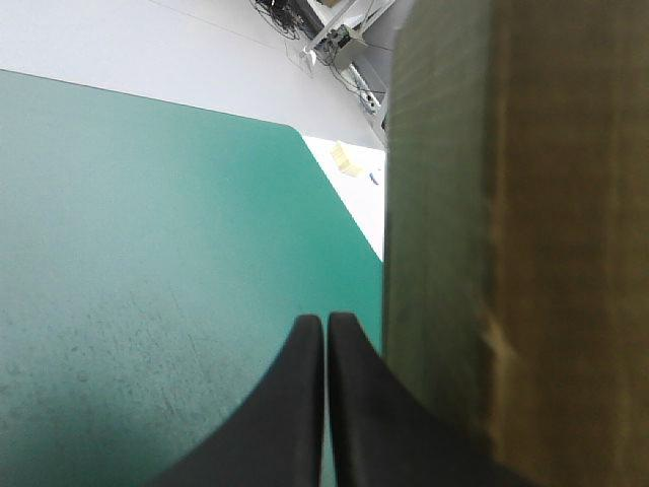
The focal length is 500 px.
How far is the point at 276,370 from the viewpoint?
0.089 meters

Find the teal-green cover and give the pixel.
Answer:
(153, 305)

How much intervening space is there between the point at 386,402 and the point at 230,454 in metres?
0.026

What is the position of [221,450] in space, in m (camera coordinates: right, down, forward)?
(-0.013, 0.030, 0.066)

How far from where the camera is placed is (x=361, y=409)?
0.077 metres

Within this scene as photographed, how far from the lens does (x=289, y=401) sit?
3.13 inches

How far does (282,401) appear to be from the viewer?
3.13 inches

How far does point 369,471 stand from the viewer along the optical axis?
6.0 cm

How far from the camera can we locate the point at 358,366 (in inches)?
3.55

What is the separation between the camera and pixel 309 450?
67 millimetres

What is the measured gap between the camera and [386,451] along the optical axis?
0.213 ft

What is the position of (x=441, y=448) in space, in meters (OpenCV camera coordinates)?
(0.016, 0.030, 0.066)
